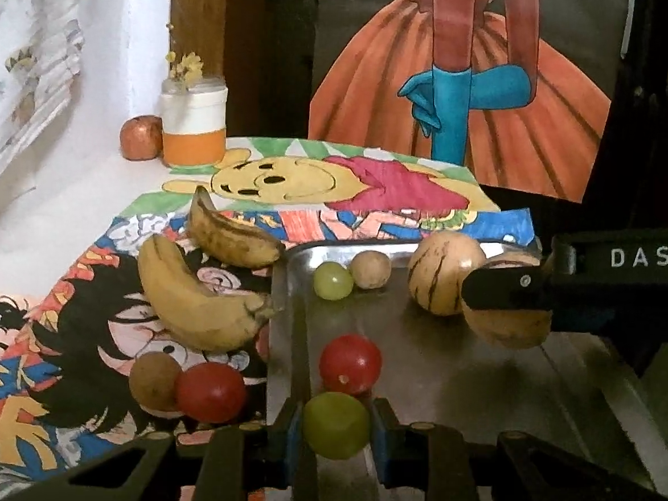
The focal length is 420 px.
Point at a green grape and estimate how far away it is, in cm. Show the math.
Position in the image: (336, 424)
Edge pixels: (336, 392), (336, 460)
Span in pixels = 460 - 392 = 68 px
Real span ≈ 2.3 cm
Distance from the camera = focal length × real span / span in pixels = 420 × 2.3 / 68 = 14.2 cm
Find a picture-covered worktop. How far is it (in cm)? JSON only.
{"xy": [46, 208], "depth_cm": 35.8}
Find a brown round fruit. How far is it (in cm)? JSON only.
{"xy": [155, 381], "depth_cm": 17.9}
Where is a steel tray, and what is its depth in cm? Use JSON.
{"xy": [445, 367], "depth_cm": 22.8}
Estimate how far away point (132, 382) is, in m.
0.18
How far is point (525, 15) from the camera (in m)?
0.57
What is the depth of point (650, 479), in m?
0.16
